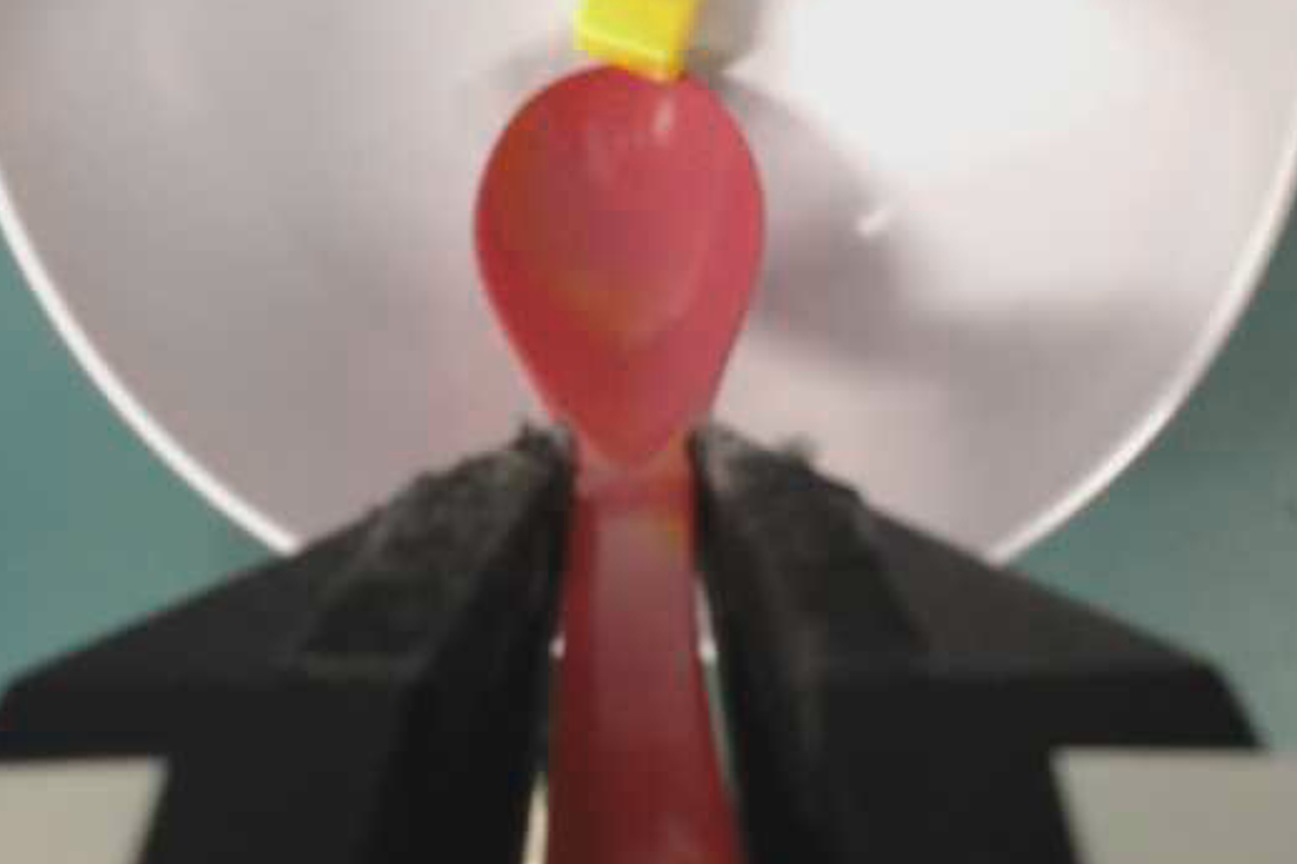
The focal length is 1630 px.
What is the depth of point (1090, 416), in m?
0.183
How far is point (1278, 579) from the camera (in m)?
0.249
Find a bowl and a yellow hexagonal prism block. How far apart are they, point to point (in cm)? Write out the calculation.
Bowl: pixel (194, 96), depth ≈ 21.4 cm
Yellow hexagonal prism block: pixel (637, 8), depth ≈ 21.3 cm
Offset across the image ≈ 5.9 cm
Depth offset = 21.4 - 21.3 = 0.1 cm
Straight-line distance = √(offset across the image² + depth offset²) = √(5.9² + 0.1²) = 5.9 cm
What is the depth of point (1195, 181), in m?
0.177
